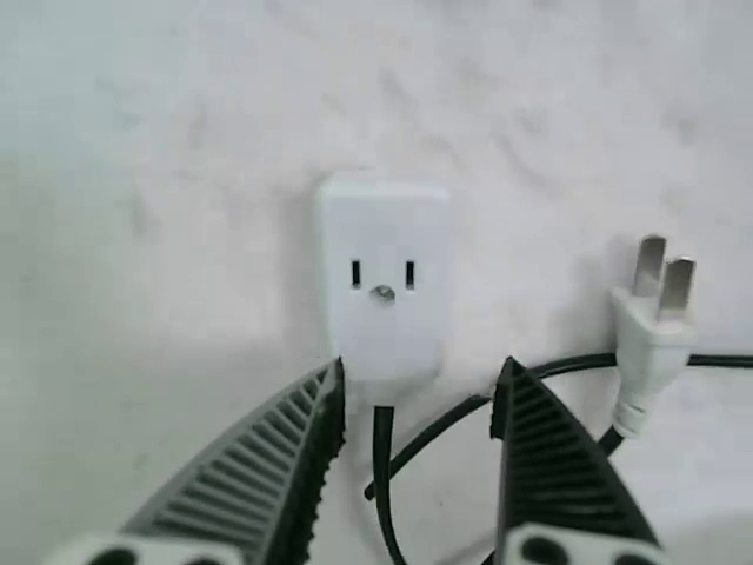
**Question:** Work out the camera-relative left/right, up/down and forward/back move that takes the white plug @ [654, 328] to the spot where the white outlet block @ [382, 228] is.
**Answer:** 0.071 m left / 0.025 m up / 0.007 m back

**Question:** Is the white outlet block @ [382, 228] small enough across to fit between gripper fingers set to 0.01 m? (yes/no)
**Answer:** no

